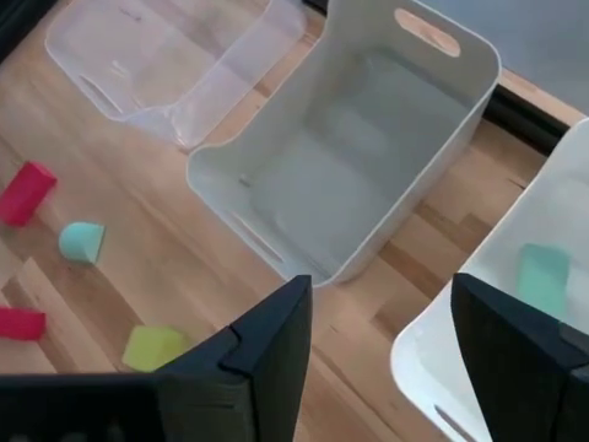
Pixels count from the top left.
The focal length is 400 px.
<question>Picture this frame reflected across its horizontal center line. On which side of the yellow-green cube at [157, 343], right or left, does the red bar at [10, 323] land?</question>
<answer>left</answer>
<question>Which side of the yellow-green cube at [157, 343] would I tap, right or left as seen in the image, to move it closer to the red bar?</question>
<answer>right</answer>
